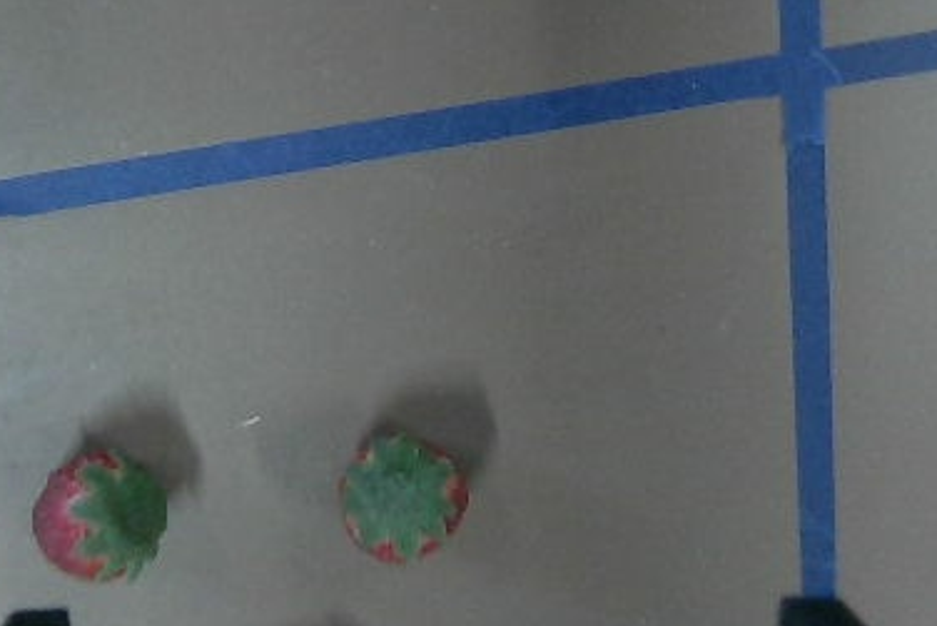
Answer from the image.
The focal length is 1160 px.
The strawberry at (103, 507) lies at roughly 11.0 in from the camera.
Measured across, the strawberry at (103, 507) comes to 1.2 in.
